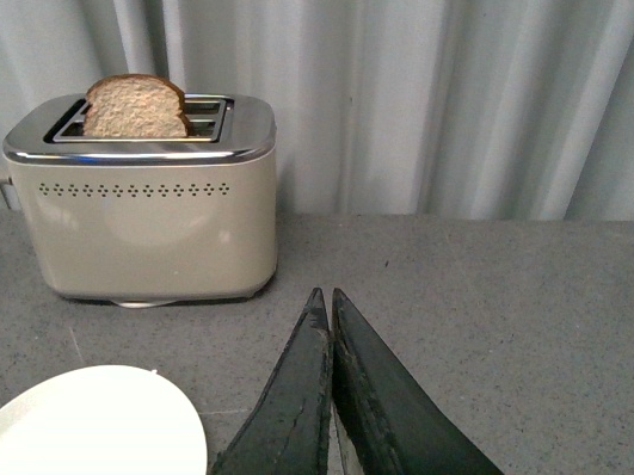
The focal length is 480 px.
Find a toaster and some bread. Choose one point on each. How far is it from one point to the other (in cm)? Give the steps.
Toaster: pixel (137, 221), depth ~ 43.7 cm
Bread: pixel (133, 104), depth ~ 44.4 cm
Difference across the image ~ 10.9 cm
Depth difference = 44.4 - 43.7 = 0.7 cm
Total distance = sqrt(difference across the image**2 + depth difference**2) = sqrt(10.9**2 + 0.7**2) = 10.9 cm
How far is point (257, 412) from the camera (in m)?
0.066
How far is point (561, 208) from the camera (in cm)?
63.9
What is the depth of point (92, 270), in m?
0.470
